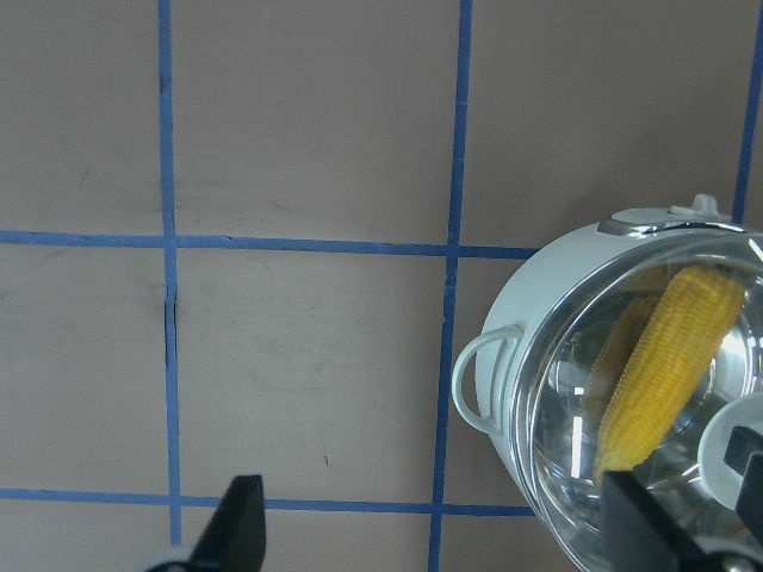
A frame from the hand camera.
(1) In gripper coordinates, how is the corn at pixel column 700, row 304 offset from the fingertips?
a. 20.8 centimetres to the left, 2.2 centimetres down and 22.8 centimetres forward
b. 20.8 centimetres to the right, 2.2 centimetres up and 22.8 centimetres forward
c. 20.8 centimetres to the left, 2.2 centimetres up and 22.8 centimetres forward
d. 20.8 centimetres to the right, 2.2 centimetres down and 22.8 centimetres forward
Solution: b
(2) Tell me the sideways distance I'd have to cover to line up with the lid at pixel column 584, row 344.
a. 15.1 centimetres to the right
b. 15.1 centimetres to the left
Solution: a
(3) Depth estimate for the lid at pixel column 584, row 344, please.
a. 25.2 centimetres
b. 45.0 centimetres
c. 80.4 centimetres
d. 14.1 centimetres
Solution: b
